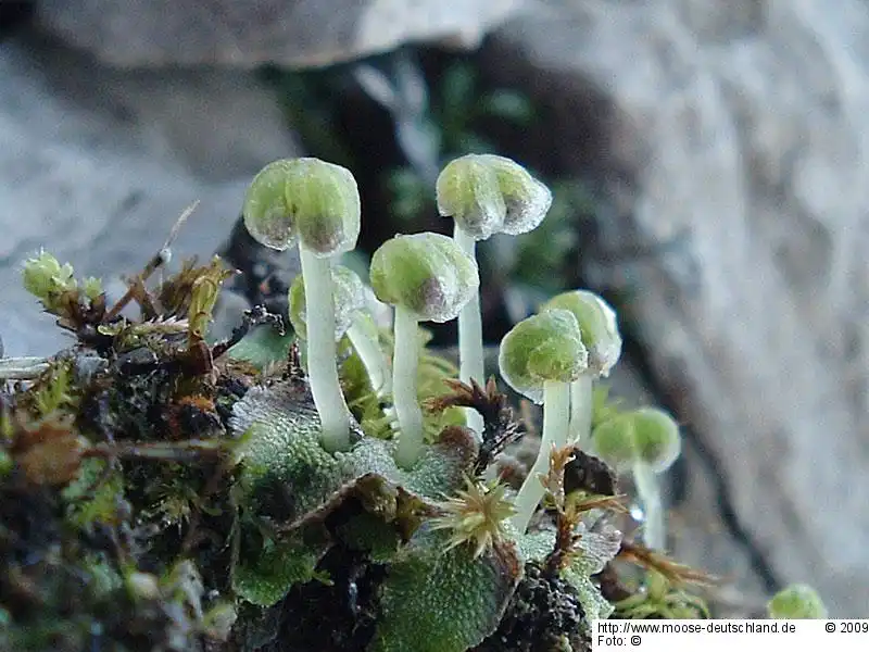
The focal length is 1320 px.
Please estimate the real-world length of the cluster of stalked heads, taking its longest visible dimension.
Options: 1.5 centimetres | 2.9 centimetres | 5.7 centimetres | 11.2 centimetres
-> 1.5 centimetres
Distance from the cluster of stalked heads seen at column 440, row 298 to the slender stalk seen at column 325, row 351, in centimetres?
-> 0.4 centimetres
